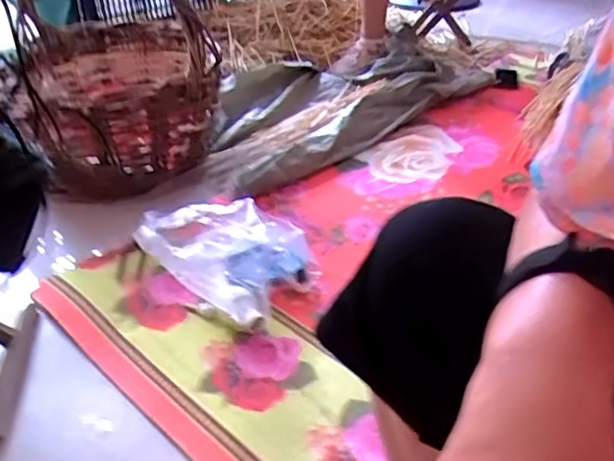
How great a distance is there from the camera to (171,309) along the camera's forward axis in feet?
3.476

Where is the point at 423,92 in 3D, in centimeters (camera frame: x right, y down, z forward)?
(31.4, -37.2, 168.4)

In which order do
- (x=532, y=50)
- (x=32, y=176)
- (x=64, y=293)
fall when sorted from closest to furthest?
1. (x=32, y=176)
2. (x=64, y=293)
3. (x=532, y=50)

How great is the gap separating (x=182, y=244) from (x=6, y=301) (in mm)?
594

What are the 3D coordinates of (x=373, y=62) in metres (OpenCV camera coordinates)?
(0.196, -0.498, 1.857)

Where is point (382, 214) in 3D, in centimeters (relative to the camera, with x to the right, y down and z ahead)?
(16.0, -3.4, 132.8)

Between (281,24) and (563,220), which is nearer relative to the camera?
(563,220)

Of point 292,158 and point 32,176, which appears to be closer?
point 32,176

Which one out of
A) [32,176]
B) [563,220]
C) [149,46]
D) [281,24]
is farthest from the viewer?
[281,24]

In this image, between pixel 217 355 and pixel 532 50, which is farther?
pixel 532 50

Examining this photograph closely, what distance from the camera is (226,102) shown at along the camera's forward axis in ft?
5.300

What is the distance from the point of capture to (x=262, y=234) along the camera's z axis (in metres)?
0.948

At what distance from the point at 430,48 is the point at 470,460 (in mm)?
2092

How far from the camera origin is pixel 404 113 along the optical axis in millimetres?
1573

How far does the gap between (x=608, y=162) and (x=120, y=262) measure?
3.269 feet

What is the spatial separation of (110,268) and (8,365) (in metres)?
0.240

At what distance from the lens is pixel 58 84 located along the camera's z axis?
1.547 m

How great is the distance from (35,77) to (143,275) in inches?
27.84

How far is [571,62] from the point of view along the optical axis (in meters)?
1.691

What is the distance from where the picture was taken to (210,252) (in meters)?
0.971

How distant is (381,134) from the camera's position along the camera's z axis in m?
1.524

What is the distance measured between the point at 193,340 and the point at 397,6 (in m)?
1.587

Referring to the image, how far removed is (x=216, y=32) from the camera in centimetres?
182.0
